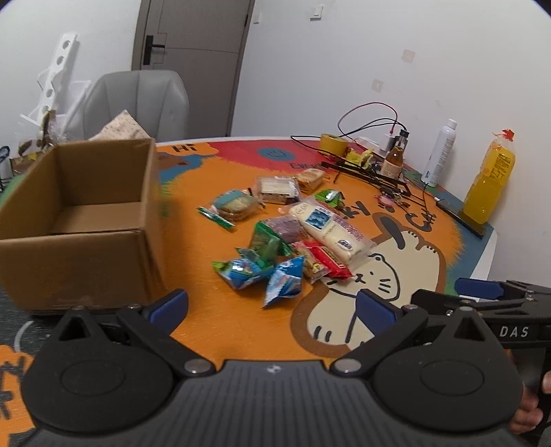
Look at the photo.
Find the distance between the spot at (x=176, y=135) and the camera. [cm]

98.8 cm

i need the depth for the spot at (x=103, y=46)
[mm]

1148 mm

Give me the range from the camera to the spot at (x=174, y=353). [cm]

6.3 cm

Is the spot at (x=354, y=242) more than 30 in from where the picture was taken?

No

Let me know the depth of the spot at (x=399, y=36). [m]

0.736 m

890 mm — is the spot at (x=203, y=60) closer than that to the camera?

No

